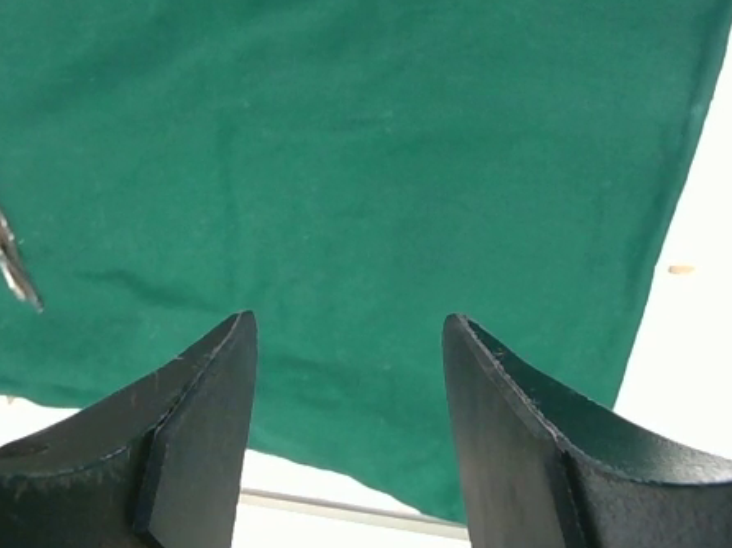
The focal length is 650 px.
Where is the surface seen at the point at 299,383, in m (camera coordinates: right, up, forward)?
(-0.035, -0.057, 0.341)

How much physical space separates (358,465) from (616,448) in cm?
30.2

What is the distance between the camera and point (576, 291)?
271mm

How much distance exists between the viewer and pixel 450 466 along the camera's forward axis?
345 millimetres

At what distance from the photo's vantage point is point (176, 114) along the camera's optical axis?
274 millimetres

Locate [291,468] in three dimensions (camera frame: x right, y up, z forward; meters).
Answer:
(-0.045, -0.115, 0.387)

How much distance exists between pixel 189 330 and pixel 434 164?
6.44 inches

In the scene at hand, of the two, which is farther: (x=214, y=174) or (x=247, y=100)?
(x=214, y=174)

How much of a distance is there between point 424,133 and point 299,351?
0.445 ft

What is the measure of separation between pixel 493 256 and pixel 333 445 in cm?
15.1

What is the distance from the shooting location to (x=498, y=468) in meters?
0.094

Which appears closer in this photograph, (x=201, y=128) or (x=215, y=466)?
(x=215, y=466)

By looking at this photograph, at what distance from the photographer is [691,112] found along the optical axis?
0.220 meters

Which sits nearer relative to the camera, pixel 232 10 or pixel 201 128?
pixel 232 10

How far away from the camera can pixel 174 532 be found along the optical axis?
0.082 m

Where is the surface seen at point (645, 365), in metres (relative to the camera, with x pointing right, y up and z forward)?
(0.121, -0.039, 0.283)

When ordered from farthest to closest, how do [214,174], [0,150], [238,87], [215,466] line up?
[0,150], [214,174], [238,87], [215,466]

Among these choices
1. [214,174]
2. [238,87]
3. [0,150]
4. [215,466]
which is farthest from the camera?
[0,150]

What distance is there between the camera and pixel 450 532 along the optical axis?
37.9 cm

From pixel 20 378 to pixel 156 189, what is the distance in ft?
0.624

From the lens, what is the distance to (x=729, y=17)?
0.202m

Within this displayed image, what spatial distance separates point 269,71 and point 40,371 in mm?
256

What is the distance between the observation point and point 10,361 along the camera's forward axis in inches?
15.63
